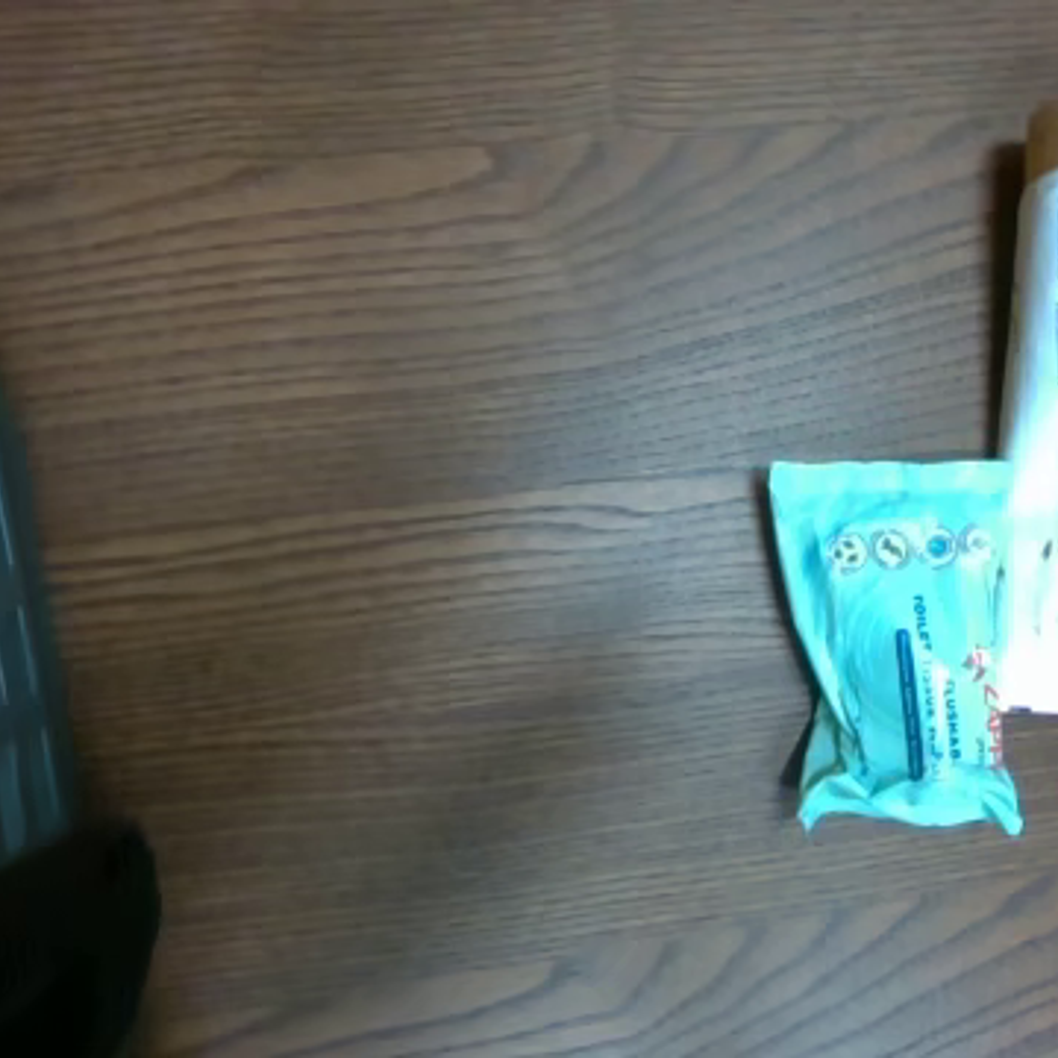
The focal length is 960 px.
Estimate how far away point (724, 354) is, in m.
0.342
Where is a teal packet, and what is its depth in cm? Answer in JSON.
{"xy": [889, 527], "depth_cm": 32.4}
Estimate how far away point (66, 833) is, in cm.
29.0
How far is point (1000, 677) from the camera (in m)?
0.328
